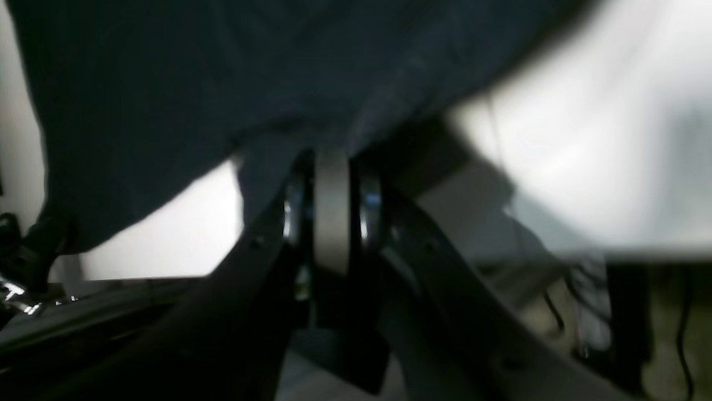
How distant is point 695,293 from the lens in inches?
27.77

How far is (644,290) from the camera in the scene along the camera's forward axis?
750 mm

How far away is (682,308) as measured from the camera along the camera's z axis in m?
0.72

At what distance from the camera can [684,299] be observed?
2.344 feet

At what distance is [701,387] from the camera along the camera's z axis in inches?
27.96
